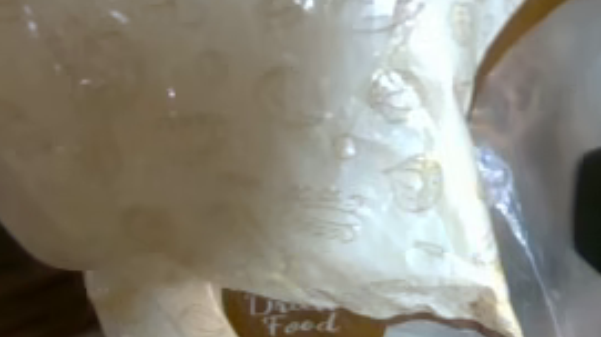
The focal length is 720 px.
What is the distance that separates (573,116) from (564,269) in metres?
0.028

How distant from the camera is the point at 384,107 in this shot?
0.089 metres

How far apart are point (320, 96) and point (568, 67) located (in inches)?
1.96

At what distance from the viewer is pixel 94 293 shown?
107mm

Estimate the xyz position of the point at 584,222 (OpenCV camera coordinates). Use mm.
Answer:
(38, 7, 93)

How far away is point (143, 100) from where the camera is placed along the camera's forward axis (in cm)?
9.2

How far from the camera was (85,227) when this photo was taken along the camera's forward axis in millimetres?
99

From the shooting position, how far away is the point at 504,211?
126 mm

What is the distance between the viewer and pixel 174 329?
109 mm

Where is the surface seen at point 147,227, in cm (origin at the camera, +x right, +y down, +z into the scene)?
(-2.0, 0.8, 9.9)

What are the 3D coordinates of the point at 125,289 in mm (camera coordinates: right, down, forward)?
(-25, 18, 106)

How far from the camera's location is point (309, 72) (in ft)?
0.285

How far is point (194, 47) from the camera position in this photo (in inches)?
3.49

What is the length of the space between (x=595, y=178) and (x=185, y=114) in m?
0.052

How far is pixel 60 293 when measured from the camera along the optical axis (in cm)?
11.1
